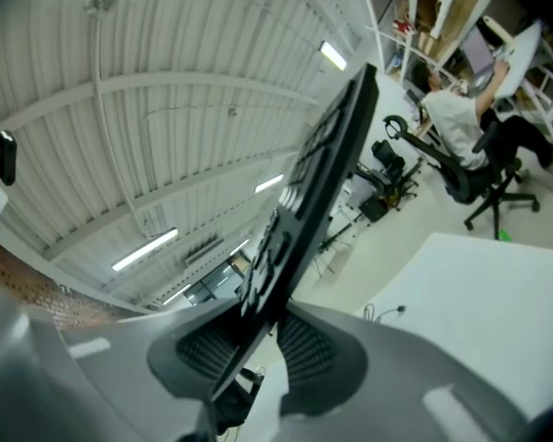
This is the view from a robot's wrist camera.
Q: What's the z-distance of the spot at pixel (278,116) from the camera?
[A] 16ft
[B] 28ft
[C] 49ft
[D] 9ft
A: D
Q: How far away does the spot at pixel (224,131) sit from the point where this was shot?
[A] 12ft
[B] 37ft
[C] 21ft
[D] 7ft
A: D
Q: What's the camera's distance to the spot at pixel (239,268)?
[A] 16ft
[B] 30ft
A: A
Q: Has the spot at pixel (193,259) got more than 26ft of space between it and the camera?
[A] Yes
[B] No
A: B
